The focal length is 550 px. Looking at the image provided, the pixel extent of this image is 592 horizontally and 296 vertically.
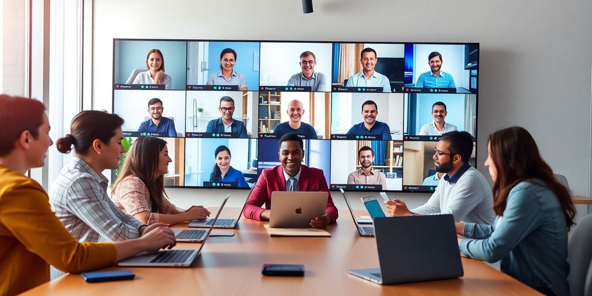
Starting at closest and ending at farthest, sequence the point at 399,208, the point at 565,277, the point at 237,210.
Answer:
the point at 565,277 < the point at 399,208 < the point at 237,210

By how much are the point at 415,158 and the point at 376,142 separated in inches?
14.8

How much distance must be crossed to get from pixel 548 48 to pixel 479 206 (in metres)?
2.49

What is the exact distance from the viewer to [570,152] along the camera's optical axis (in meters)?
5.10

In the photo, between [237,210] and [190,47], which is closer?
[237,210]

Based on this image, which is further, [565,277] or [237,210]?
[237,210]

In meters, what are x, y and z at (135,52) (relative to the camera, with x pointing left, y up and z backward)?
(1.47, 0.88, -5.03)

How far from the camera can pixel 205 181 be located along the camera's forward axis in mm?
5055

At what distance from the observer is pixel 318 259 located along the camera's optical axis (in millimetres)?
2182

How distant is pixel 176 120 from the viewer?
16.6ft

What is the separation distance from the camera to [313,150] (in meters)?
5.00

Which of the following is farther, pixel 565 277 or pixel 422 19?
pixel 422 19

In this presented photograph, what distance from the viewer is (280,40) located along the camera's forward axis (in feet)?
16.4

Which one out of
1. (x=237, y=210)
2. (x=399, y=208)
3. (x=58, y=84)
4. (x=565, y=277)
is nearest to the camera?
(x=565, y=277)

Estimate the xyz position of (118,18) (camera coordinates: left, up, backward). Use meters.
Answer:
(1.68, 1.23, -5.19)

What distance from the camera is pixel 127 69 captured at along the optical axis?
5.04m

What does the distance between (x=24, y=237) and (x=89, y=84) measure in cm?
379

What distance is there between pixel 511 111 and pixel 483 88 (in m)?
0.34

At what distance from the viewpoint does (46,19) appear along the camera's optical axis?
4.68m

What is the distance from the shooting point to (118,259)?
1957 millimetres

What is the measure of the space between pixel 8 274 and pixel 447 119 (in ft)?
13.0

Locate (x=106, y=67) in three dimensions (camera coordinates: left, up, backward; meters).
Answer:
(1.79, 0.76, -5.19)

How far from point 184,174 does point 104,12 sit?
172 cm
